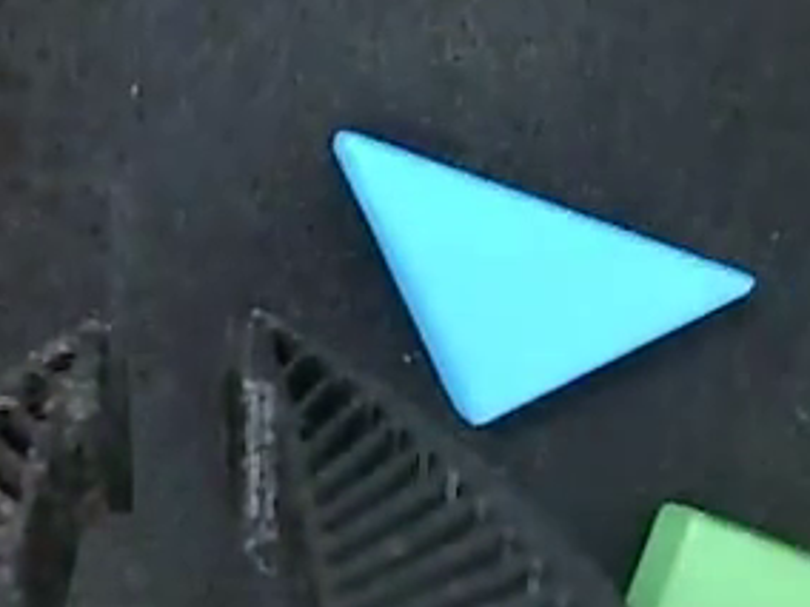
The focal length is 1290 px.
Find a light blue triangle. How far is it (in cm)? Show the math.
Pixel: (534, 275)
Opposite edges: (467, 423), (548, 201)
Size in the image = √((548 − 467)² + (423 − 201)²) = 236 px
Real size ≈ 2.5 cm
Depth = focal length × real size / size in the image = 1290 × 2.5 / 236 = 13.7 cm
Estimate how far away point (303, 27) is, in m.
0.143
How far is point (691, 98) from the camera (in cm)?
14.7
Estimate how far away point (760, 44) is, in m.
0.147
